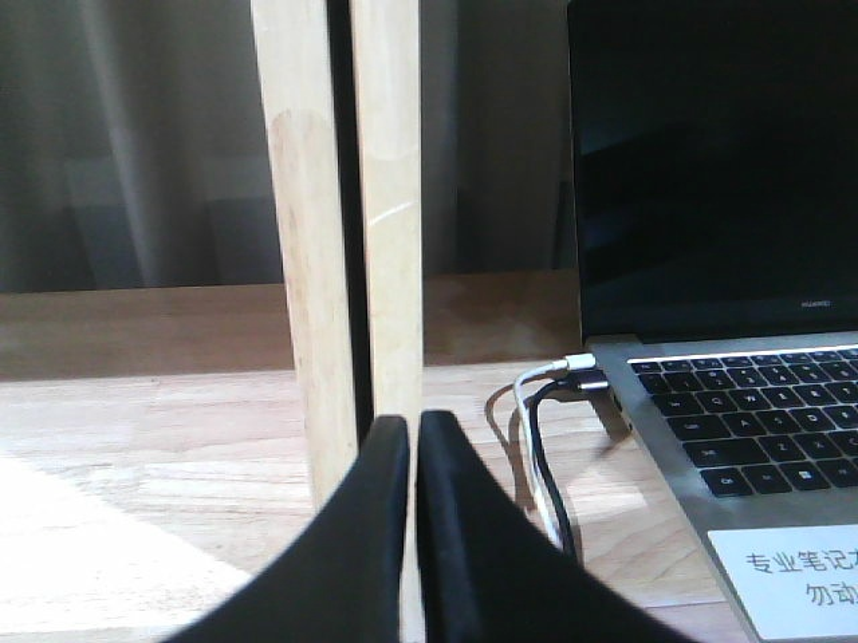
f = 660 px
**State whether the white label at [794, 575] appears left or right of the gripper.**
Right

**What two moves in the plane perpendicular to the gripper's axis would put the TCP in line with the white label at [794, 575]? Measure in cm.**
Right: 15.5 cm, down: 13.2 cm

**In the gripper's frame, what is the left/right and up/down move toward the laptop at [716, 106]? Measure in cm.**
Right: 19.3 cm, up: 2.9 cm

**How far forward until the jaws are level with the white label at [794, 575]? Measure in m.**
0.104 m

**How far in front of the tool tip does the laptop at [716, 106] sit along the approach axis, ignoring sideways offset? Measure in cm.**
32.3 cm

